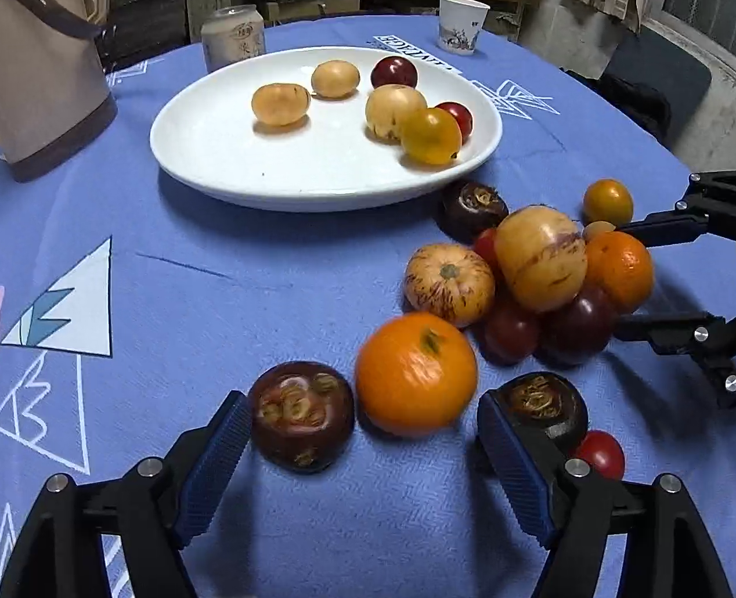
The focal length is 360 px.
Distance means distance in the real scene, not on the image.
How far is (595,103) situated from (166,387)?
0.554m

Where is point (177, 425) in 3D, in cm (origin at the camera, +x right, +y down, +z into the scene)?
(-8.2, 5.4, 13.1)

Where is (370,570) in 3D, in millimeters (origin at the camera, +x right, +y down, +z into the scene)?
(1, 101, 105)

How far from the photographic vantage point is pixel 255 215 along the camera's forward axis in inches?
7.88

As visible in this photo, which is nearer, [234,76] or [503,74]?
[234,76]

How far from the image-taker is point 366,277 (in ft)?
0.585

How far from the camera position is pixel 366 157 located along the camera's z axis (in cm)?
22.4

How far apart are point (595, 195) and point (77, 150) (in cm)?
47.4

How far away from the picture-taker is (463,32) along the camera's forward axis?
1.240 feet

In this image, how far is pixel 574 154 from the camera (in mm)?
269

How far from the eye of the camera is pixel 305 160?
221mm

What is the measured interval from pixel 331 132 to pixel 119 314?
190 mm

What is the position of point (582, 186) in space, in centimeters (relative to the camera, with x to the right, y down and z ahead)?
(17.4, -9.2, 24.1)

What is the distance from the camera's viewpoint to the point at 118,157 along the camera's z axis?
0.245 m

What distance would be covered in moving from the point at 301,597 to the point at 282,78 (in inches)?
15.03

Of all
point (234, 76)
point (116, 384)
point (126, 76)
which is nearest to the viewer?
point (116, 384)

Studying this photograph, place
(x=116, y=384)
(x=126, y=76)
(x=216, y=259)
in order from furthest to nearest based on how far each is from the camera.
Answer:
(x=126, y=76)
(x=216, y=259)
(x=116, y=384)

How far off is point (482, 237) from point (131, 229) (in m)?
0.213

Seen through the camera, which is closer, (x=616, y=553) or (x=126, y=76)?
(x=616, y=553)

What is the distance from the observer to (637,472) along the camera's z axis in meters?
0.121

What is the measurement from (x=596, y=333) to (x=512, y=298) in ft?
0.146

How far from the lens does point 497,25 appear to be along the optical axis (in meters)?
1.159
